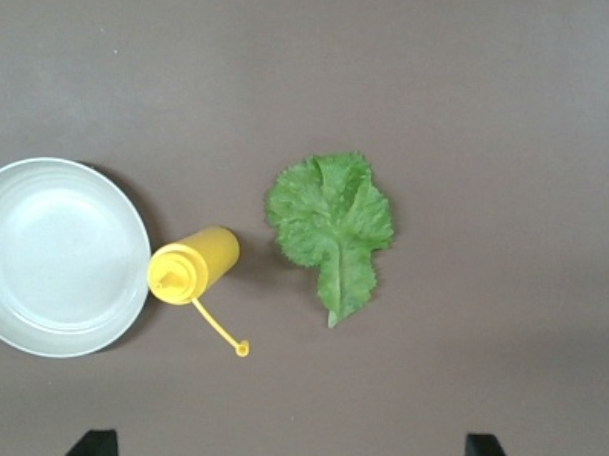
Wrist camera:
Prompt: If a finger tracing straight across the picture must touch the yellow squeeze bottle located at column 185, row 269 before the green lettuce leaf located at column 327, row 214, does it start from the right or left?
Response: left

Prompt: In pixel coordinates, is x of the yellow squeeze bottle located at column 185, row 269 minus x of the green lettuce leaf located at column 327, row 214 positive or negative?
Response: negative

